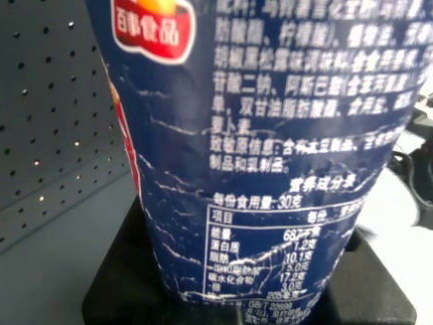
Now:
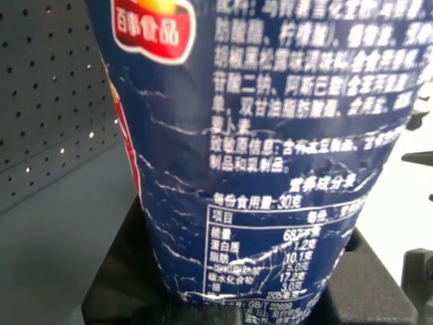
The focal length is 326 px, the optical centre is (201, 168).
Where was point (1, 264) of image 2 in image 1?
[30, 290]
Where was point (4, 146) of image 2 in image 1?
[38, 166]
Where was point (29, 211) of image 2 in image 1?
[58, 231]
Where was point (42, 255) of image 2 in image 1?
[71, 280]
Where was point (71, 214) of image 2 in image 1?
[100, 234]
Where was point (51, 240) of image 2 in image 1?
[80, 263]
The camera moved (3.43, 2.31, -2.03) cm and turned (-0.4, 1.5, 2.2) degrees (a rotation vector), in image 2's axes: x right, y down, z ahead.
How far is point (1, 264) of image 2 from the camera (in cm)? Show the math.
Same point in image 1: (30, 290)
Lens distortion: small
Corrected for the turn = (30, 290) rotated by (0.4, -1.5, -2.2) degrees = (24, 296)
Shift in y = 296 - 264 = 32 px
Pixels from centre = 296 - 168 = 128 px
Depth = (focal length * move down - pixels from centre * move ahead) / shift = (326 * 2.31 - 128 * (-2.03)) / 32 = (753.06 - (-259.84)) / 32 = 1012.9 / 32 = 31.7 cm
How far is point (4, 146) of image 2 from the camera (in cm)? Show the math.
Same point in image 1: (38, 166)
Lens distortion: small
Corrected for the turn = (38, 166) rotated by (0.4, -1.5, -2.2) degrees = (27, 170)
Shift in y = 170 - 146 = 24 px
Pixels from centre = 170 - 168 = 2 px
Depth = (focal length * move down - pixels from centre * move ahead) / shift = (326 * 2.31 - 2 * (-2.03)) / 24 = (753.06 - (-4.06)) / 24 = 757.12 / 24 = 31.5 cm
